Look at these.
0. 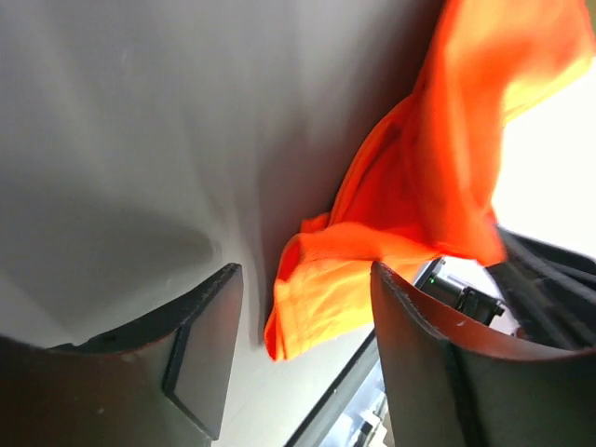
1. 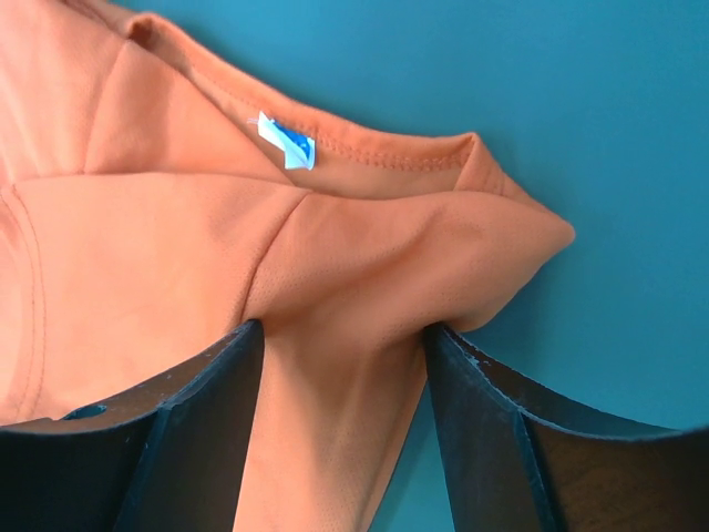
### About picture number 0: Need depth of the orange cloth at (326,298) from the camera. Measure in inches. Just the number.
7.7

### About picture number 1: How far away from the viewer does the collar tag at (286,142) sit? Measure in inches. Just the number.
6.0

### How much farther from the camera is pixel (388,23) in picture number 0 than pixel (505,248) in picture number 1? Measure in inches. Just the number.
2.1

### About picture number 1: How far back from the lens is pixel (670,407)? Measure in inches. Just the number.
5.1

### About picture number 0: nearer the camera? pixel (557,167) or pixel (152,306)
pixel (152,306)

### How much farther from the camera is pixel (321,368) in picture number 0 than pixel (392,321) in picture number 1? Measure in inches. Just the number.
9.5

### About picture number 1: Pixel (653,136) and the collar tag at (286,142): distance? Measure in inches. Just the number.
4.6

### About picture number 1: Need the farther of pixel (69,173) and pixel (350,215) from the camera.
pixel (69,173)

